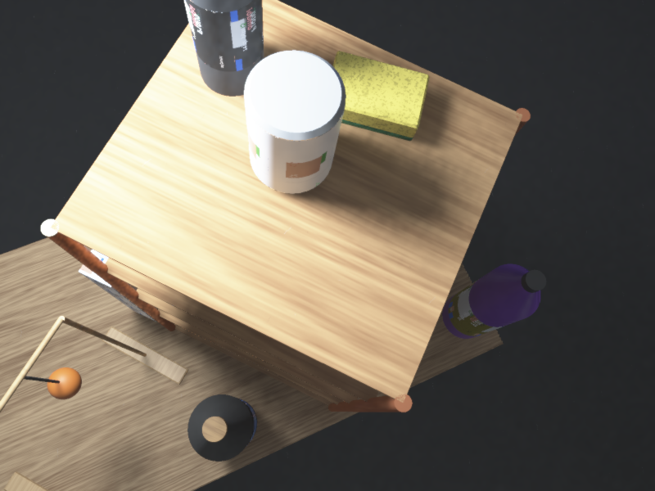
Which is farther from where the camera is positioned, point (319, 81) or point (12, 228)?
point (12, 228)

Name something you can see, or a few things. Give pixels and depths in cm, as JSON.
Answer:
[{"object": "sponge", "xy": [381, 96], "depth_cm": 50.3}, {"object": "bottle", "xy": [494, 301], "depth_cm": 84.8}, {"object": "can", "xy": [293, 119], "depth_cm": 39.6}]

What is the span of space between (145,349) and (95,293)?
146 millimetres

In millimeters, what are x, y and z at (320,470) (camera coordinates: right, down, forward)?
(-23, 745, 1858)

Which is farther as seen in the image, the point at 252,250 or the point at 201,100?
the point at 201,100

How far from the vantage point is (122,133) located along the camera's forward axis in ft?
1.64

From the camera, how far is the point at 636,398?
2022mm

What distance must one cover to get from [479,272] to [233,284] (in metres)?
1.76

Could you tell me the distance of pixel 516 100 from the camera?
2.33 metres

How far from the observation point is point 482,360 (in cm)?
201.1

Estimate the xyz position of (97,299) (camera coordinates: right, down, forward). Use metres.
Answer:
(-0.424, 0.099, 1.032)

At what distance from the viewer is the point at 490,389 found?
78.14 inches

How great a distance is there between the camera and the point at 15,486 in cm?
92.3

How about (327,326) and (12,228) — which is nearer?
(327,326)

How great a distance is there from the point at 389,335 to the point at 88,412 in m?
0.72

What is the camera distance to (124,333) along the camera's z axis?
100.9 centimetres

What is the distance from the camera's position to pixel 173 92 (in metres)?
0.52

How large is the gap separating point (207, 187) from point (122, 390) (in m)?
0.64
